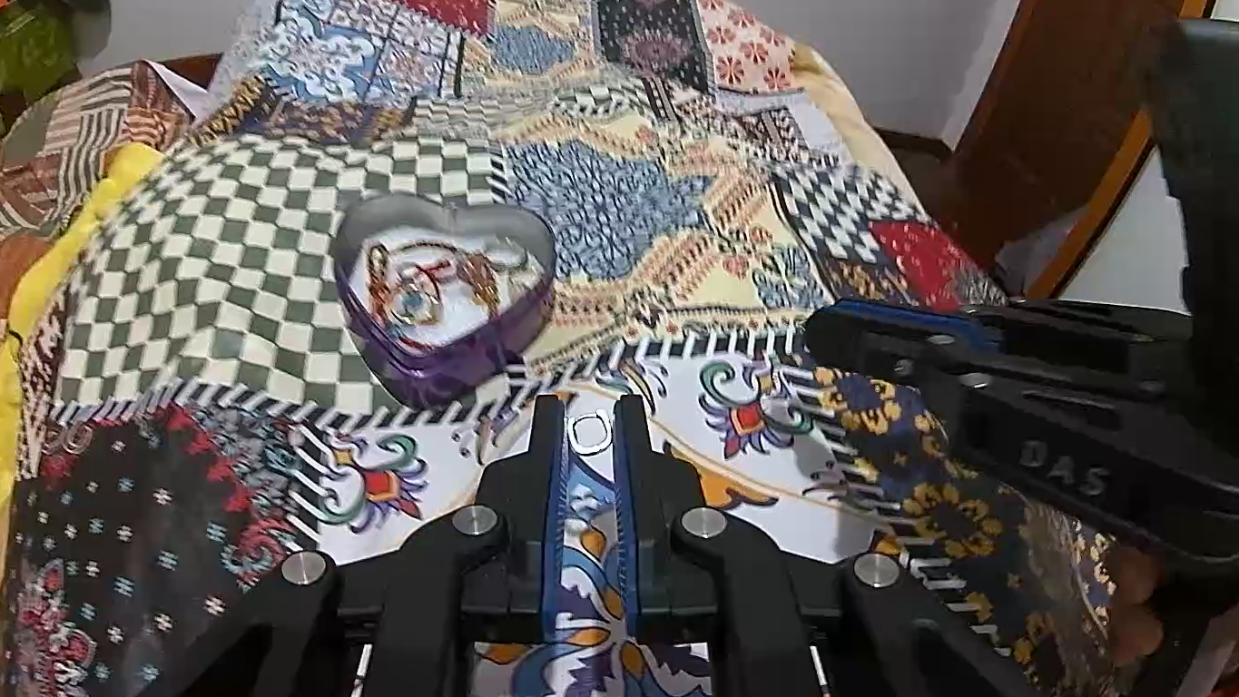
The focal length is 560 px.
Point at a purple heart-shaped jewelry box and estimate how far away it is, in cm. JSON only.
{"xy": [422, 378], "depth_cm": 20.6}
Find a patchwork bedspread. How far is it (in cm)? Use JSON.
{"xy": [211, 427], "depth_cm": 16.8}
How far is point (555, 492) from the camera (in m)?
0.089
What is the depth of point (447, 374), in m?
0.213
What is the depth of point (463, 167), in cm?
31.3
